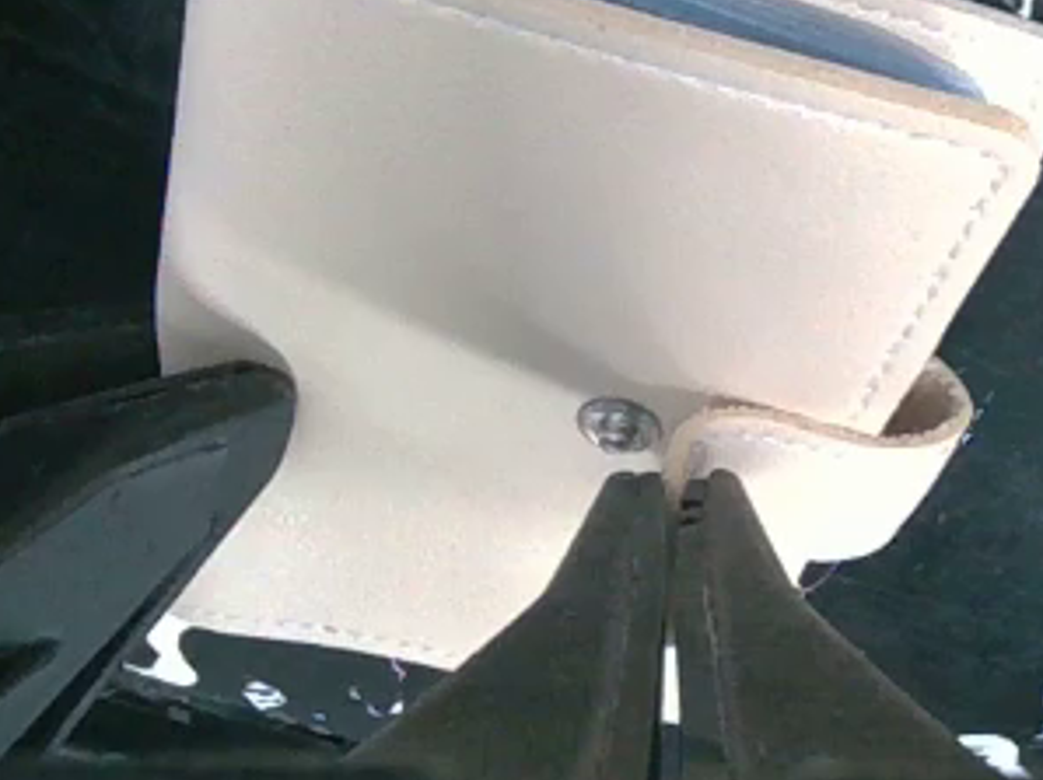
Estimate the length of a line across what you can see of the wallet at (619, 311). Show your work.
Physical size ≈ 8.5 cm
Edges: (168, 193), (967, 403)
Apparent size = √((967 − 168)² + (403 − 193)²) = 826 px
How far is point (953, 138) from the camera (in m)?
0.132
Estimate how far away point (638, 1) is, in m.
0.132
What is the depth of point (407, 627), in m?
0.187
